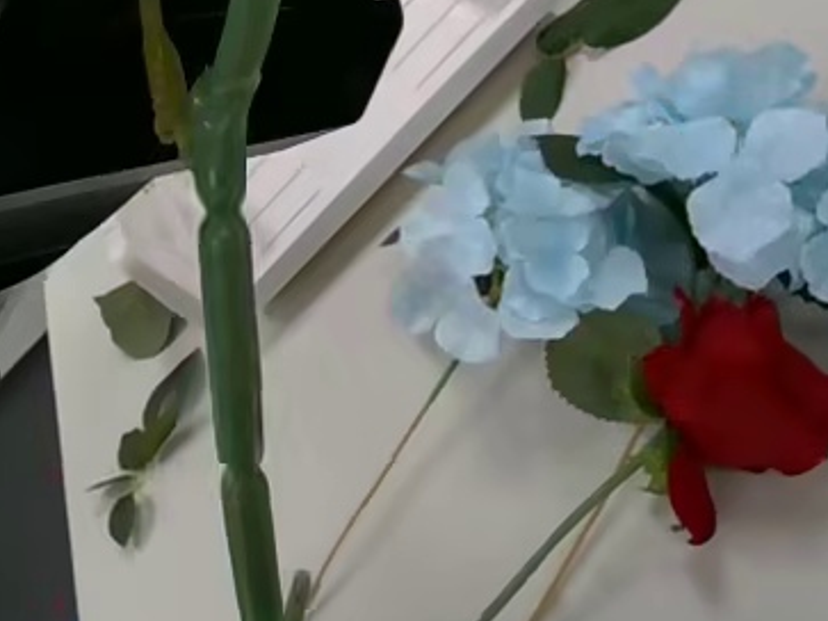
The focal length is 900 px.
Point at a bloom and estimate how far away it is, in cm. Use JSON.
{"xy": [726, 386], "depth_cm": 33.9}
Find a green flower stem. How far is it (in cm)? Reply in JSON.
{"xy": [623, 471], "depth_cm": 38.9}
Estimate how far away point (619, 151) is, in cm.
39.8
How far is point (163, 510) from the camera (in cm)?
65.1
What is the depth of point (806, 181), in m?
0.34
